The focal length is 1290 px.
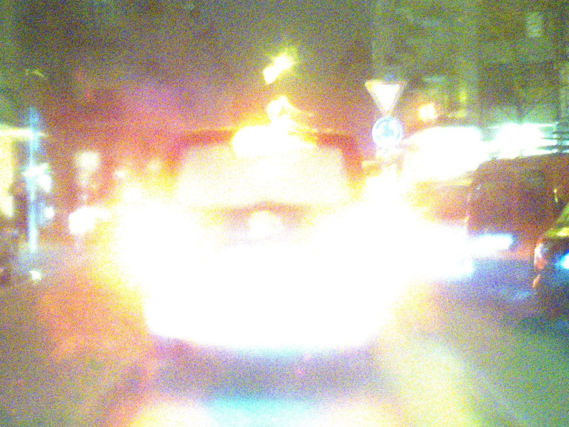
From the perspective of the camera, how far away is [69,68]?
60.2 metres

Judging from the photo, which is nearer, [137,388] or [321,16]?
[137,388]

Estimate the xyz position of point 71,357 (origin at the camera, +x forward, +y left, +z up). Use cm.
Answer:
(1157, 191, -128)

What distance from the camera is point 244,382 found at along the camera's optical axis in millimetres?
9802

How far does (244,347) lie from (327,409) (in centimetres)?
108

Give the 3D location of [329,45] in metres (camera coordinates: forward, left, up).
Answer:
(26.41, -0.92, 3.43)

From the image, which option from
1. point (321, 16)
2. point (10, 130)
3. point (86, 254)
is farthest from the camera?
point (10, 130)

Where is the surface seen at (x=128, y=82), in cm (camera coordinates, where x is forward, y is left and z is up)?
(6116, 742, 618)

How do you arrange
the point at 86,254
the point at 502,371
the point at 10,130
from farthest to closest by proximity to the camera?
the point at 10,130 > the point at 86,254 > the point at 502,371

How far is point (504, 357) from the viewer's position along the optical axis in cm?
1107

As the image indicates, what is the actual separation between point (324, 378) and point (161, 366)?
4.46 ft

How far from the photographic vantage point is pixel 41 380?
10068 mm

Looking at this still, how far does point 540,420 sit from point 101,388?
3.27 meters

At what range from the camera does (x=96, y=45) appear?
60078mm

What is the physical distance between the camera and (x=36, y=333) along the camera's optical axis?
43.6ft

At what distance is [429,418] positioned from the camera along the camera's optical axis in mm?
8477

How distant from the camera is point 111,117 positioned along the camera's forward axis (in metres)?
60.6

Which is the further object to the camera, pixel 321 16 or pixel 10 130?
pixel 10 130

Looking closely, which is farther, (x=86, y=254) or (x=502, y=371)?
(x=86, y=254)

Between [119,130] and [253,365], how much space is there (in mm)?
52616

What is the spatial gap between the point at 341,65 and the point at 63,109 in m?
35.5

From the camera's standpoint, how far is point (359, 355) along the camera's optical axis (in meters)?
9.91

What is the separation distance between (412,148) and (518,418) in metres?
18.3
